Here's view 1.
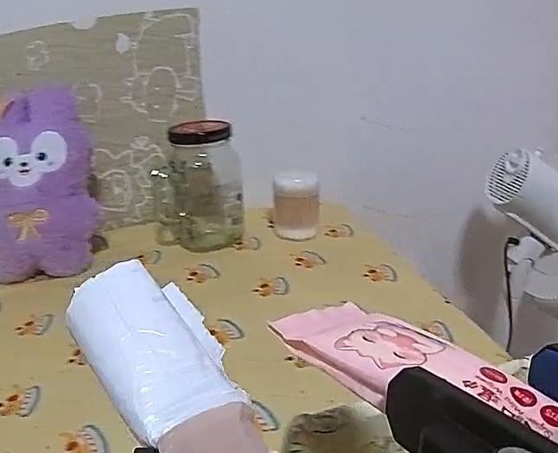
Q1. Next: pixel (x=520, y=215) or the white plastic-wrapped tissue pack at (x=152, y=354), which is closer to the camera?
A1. white plastic-wrapped tissue pack at (x=152, y=354)

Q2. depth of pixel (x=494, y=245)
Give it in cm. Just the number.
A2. 93.0

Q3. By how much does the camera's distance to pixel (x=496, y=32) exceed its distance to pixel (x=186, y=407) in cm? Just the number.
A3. 66.7

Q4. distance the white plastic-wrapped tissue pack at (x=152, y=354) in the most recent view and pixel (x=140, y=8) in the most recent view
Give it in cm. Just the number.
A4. 57.8

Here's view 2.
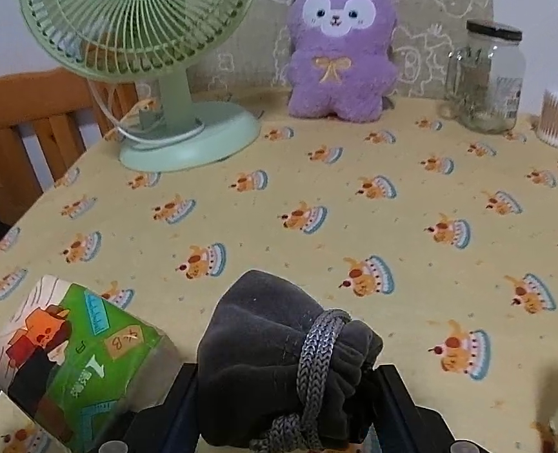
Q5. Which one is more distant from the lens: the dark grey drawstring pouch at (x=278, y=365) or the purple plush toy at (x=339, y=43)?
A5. purple plush toy

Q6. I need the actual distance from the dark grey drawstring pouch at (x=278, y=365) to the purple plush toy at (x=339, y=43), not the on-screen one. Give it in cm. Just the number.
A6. 42.8

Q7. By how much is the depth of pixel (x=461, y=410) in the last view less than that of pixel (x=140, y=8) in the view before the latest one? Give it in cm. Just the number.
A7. 42.9

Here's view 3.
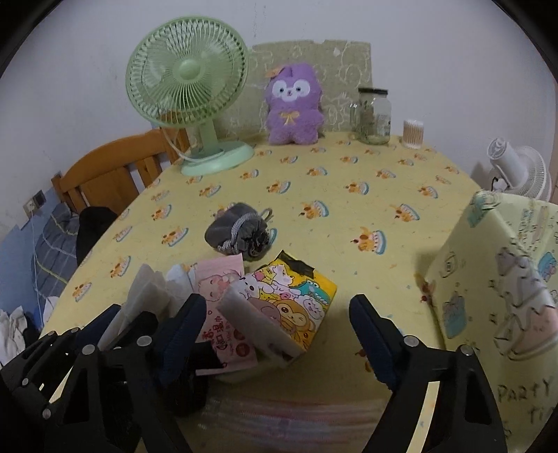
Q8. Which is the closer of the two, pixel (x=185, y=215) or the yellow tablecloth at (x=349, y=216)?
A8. yellow tablecloth at (x=349, y=216)

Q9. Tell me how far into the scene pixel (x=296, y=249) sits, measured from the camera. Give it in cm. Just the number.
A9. 21.2

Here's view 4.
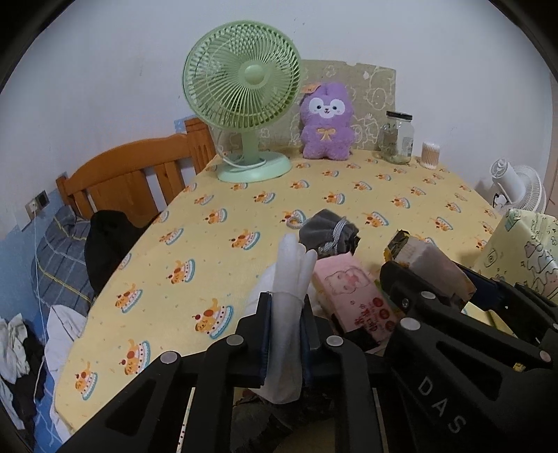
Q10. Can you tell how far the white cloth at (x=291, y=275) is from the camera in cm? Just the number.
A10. 10.7

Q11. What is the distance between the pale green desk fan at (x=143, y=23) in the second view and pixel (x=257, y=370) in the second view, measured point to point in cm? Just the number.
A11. 30.2

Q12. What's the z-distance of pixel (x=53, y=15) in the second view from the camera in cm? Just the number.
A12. 26.4

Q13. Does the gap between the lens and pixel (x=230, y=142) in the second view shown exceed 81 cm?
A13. No.

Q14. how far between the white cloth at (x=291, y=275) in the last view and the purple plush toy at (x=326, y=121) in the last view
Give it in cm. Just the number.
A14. 47.2

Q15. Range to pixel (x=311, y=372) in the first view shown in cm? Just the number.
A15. 40.0

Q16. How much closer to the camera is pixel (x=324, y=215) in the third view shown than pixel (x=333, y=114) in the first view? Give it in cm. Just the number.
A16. 48.8

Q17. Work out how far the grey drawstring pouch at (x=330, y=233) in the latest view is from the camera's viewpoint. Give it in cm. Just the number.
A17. 21.1

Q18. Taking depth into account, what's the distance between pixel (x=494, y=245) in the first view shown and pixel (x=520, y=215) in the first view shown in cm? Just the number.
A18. 23.2

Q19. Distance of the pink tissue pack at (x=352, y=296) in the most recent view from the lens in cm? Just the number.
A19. 15.0

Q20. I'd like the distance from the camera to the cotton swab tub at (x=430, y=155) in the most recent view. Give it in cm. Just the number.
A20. 44.5

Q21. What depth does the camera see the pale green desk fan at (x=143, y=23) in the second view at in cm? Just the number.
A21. 28.9

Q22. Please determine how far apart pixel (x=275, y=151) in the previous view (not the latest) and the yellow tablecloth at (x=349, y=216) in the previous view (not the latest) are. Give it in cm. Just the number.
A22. 27.9

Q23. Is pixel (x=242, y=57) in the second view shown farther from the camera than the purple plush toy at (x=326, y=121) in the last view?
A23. Yes.

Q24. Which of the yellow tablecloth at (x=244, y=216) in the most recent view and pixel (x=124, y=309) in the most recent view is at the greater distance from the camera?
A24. yellow tablecloth at (x=244, y=216) in the most recent view

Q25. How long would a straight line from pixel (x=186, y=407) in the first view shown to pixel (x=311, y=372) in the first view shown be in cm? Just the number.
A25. 29.8

